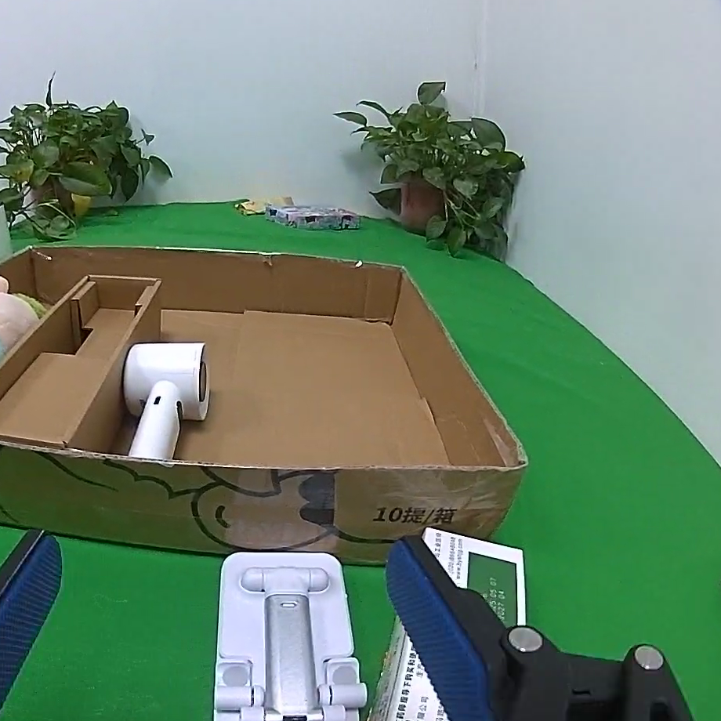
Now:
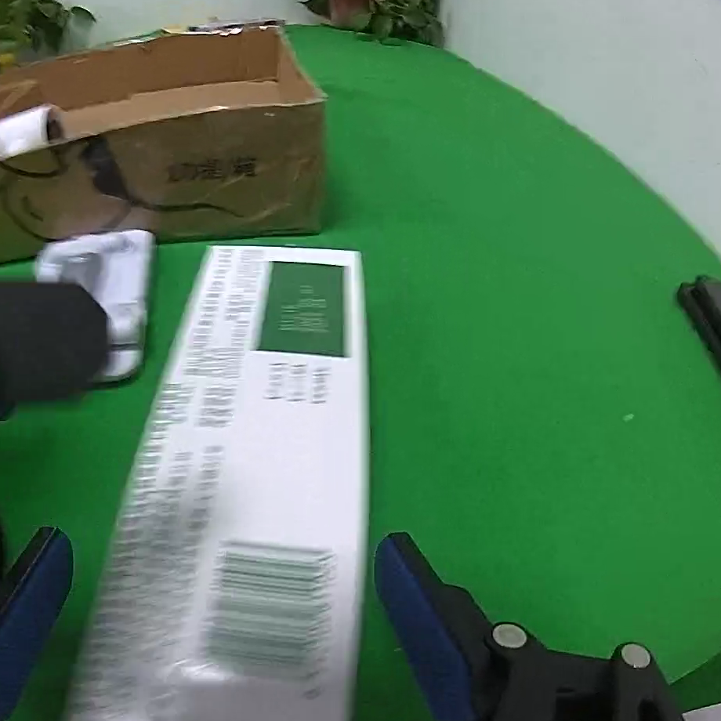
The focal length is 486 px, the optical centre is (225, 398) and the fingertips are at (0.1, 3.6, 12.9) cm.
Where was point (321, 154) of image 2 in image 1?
[510, 506]
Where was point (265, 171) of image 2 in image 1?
[460, 519]
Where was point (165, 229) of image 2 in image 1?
[350, 554]
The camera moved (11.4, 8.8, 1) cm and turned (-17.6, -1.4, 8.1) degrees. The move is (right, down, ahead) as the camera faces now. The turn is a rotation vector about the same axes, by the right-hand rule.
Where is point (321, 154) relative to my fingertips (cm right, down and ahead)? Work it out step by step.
Same point in image 1: (510, 506)
Lens distortion: too large to triangulate
Estimated depth ~ 21.7 cm
Right of the camera ~ 4.8 cm
Down from the camera ~ -12.1 cm
From the fingertips = (right, down, depth) - fingertips = (4.8, -12.1, 21.7) - (0.1, 3.6, 12.9) = (4.7, -15.7, 8.8) cm
Between the fingers? no
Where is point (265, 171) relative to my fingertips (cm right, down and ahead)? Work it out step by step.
Same point in image 1: (460, 519)
Lens distortion: too large to triangulate
Estimated depth ~ 22.4 cm
Right of the camera ~ 2.0 cm
Down from the camera ~ -11.4 cm
From the fingertips = (right, down, depth) - fingertips = (2.0, -11.4, 22.4) - (0.1, 3.6, 12.9) = (1.9, -15.0, 9.5) cm
Between the fingers? no
